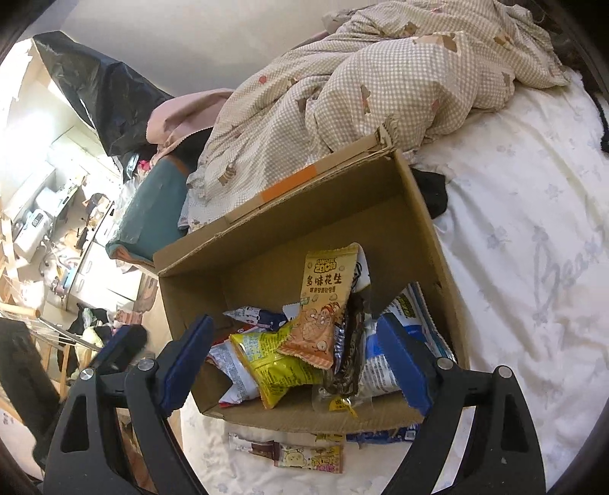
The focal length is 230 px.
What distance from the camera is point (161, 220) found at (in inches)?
24.08

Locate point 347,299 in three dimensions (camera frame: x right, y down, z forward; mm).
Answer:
(45, 40, 196)

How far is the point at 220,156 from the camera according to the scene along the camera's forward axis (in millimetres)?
601

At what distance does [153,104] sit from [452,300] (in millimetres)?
1154

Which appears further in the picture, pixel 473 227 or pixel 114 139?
pixel 114 139

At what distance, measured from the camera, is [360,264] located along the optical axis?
7.96 inches

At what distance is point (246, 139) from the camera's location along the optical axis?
52.8 centimetres

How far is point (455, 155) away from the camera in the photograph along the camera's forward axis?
25.9 cm

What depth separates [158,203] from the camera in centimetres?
62.6

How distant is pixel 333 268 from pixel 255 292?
0.131m

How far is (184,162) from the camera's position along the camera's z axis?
0.812 metres

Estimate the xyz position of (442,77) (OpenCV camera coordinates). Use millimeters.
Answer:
(190, -227, 191)

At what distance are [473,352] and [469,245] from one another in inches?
4.47

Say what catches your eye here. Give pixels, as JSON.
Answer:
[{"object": "cardboard box", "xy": [411, 213]}]

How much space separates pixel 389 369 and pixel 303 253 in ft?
0.521

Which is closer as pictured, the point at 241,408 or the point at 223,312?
the point at 241,408

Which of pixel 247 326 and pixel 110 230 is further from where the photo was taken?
pixel 110 230

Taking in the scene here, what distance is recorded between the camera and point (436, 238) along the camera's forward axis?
11.7 centimetres
